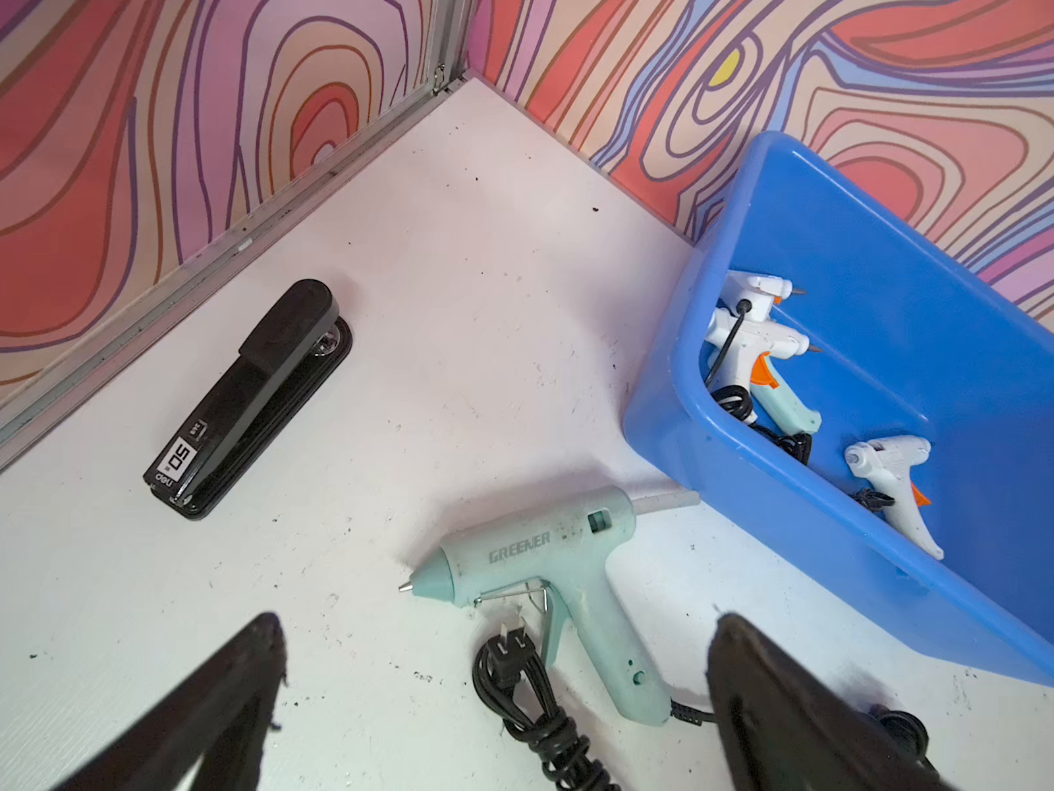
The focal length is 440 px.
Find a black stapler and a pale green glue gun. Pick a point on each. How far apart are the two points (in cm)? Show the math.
Black stapler: at (297, 344), depth: about 27.0 cm
Pale green glue gun: at (552, 545), depth: about 29.3 cm
Gap in the image plane: about 20.0 cm
Depth gap = 29.3 - 27.0 = 2.3 cm
Distance = sqrt(gap in the image plane^2 + depth gap^2) = sqrt(20.0^2 + 2.3^2) = 20.1 cm
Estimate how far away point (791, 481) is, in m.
0.258
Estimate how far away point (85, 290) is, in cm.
30.7
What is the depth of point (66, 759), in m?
0.218
